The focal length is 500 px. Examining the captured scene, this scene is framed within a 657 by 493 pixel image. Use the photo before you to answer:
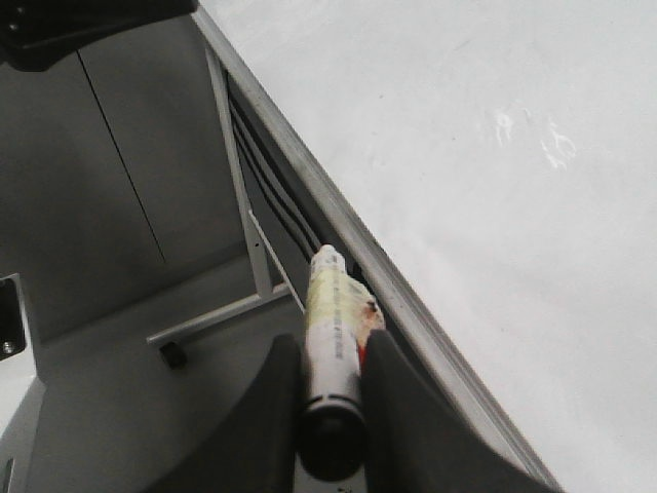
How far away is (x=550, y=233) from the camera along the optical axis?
0.815ft

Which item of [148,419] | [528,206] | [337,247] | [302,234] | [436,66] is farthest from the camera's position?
[148,419]

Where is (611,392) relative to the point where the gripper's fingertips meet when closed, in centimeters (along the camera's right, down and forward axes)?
(12.0, 3.6, 10.2)

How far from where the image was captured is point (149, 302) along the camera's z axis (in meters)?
1.349

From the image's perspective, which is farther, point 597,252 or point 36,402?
point 36,402

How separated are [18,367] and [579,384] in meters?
0.386

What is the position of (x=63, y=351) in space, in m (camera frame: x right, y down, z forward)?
(-0.679, 0.292, 1.278)

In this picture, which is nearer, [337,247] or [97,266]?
[337,247]

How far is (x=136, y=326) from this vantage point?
1.307m

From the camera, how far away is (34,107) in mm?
835

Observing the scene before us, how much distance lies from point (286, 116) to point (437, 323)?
8.97 inches

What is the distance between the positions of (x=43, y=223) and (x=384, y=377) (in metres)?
1.095

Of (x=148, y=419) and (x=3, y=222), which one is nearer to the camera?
(x=3, y=222)

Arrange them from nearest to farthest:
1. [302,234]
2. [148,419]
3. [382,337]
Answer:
[382,337] < [302,234] < [148,419]

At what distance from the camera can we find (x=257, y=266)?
3.826ft

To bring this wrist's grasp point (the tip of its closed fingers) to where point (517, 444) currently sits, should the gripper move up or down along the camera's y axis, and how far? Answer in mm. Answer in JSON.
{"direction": "down", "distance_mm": 68}

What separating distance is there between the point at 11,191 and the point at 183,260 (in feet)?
1.432

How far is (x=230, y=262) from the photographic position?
137.2 centimetres

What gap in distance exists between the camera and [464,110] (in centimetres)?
29.6

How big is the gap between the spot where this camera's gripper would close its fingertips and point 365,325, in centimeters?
2.4

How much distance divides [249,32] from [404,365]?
18.32 inches

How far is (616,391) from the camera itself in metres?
0.218

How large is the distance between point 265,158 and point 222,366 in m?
0.741

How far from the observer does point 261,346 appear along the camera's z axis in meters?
1.260

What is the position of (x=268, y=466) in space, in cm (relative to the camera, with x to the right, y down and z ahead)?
(-0.8, 3.0, 6.6)

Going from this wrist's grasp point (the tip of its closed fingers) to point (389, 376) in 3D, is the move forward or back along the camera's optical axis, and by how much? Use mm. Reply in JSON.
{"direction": "back", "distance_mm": 26}

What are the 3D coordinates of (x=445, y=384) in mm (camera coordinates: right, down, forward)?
(61, 80, 272)
